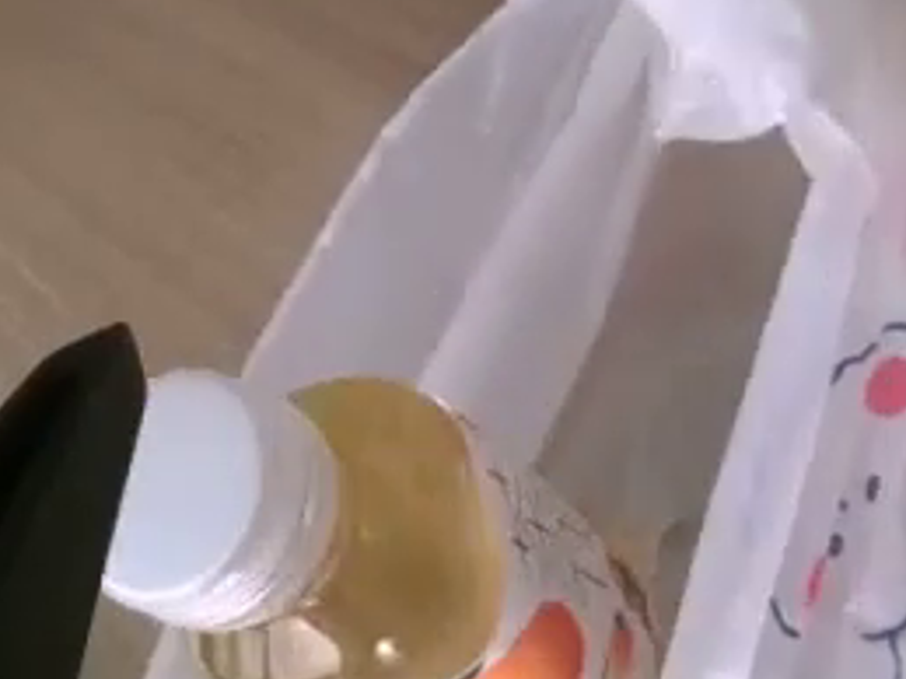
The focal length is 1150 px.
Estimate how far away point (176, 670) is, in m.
0.294
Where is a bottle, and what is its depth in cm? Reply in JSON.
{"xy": [411, 610], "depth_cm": 20.0}
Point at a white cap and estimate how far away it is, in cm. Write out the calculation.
Location: (225, 530)
Edges: (199, 627), (258, 393)
Span in the image = sqrt((258 - 199)^2 + (627 - 393)^2) = 241 px
Actual span ≈ 3.9 cm
Depth = focal length * actual span / span in the image = 1150 * 3.9 / 241 = 18.6 cm
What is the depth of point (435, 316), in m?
0.309
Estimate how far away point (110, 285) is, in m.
0.425
